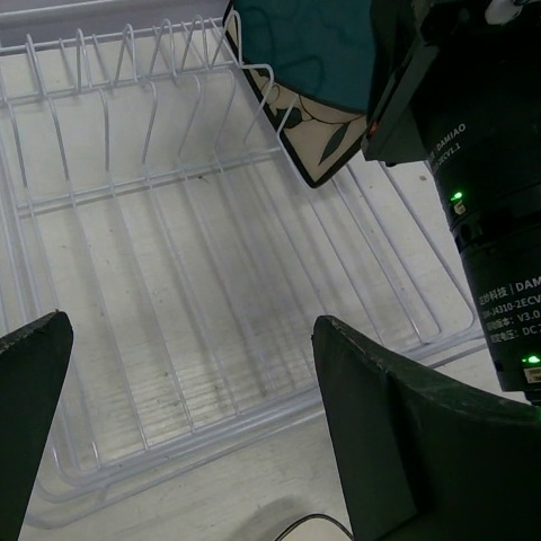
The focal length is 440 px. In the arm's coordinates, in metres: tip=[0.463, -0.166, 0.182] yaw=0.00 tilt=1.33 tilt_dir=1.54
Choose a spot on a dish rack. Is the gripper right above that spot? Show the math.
Dish rack: at (130, 196)
Where the gripper would land: (160, 403)
Offset right in the picture ≈ -0.033 m
Offset up in the picture ≈ 0.159 m
Picture right, in the arm's axes = (cos(yaw), sin(yaw)) = (cos(0.00), sin(0.00)) = (1.000, 0.000)
Picture up, in the arm's axes = (-sin(yaw), cos(yaw)) = (0.000, 1.000)
Move = offset right * picture right + offset up * picture up = -0.033 * (1.000, 0.000) + 0.159 * (0.000, 1.000) = (-0.033, 0.159) m
Target = tip + move = (0.463, -0.166) + (-0.033, 0.159) = (0.430, -0.007) m
Distance to move = sqrt((-0.033)^2 + 0.159^2) = 0.162 m
Lined up (within 0.02 m)? 0.162 >= 0.02, so no
